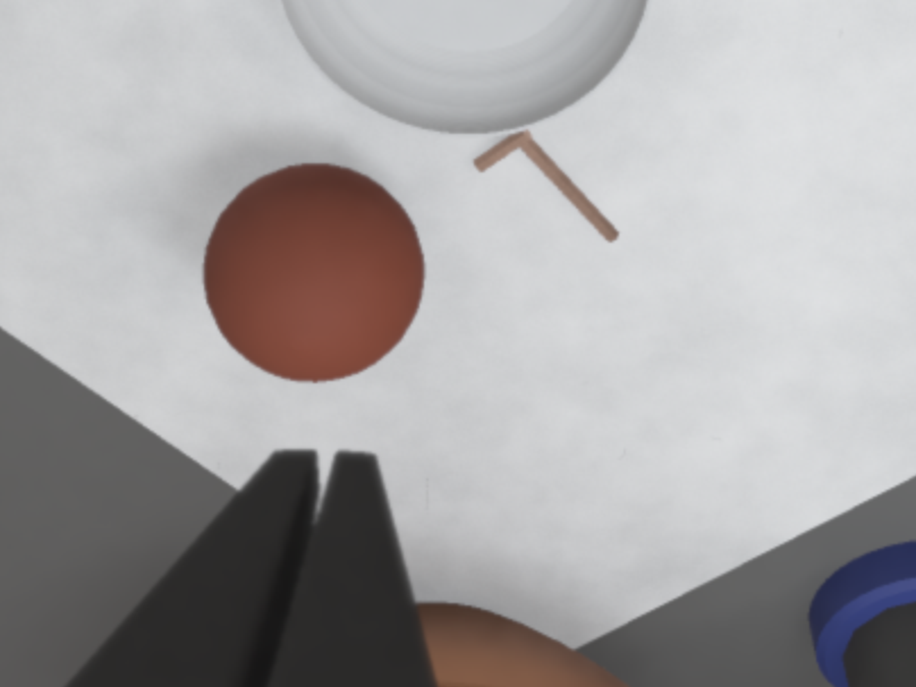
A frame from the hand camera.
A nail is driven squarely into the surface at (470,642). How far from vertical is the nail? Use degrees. roughly 54 degrees
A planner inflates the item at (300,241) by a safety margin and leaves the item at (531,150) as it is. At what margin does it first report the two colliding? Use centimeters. roughly 2.6 centimeters
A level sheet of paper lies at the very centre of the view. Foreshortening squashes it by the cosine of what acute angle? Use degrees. roughly 42 degrees
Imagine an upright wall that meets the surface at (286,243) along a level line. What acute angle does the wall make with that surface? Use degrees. roughly 38 degrees
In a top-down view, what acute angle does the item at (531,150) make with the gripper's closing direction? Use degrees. roughly 50 degrees
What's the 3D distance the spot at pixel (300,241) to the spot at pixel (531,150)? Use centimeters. roughly 8.1 centimeters
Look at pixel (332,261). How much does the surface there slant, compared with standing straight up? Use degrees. roughly 42 degrees
